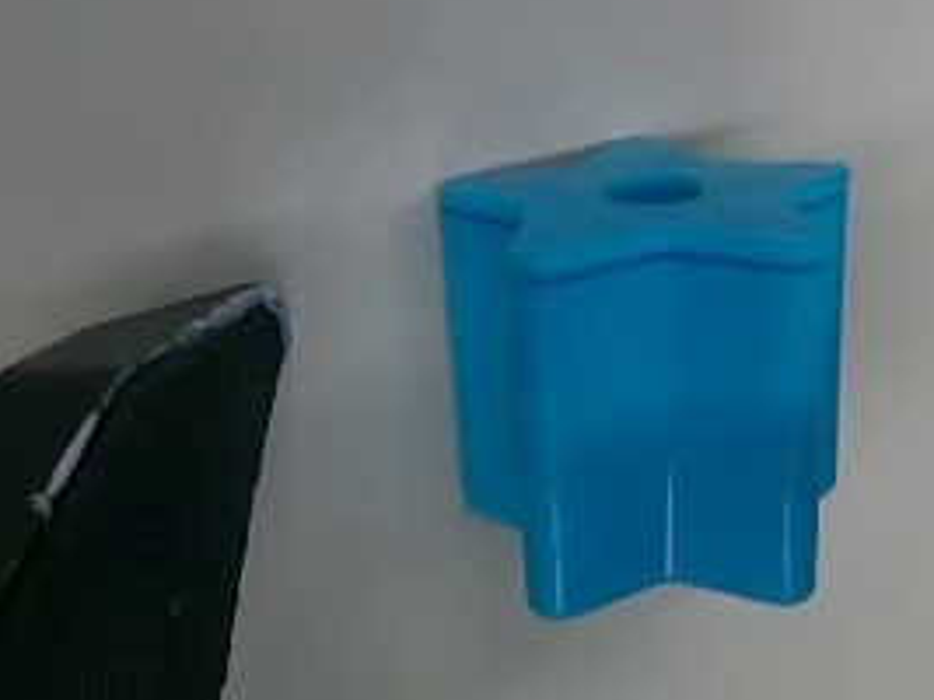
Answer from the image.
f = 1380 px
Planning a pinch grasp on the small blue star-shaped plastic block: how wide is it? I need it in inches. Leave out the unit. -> 1.3
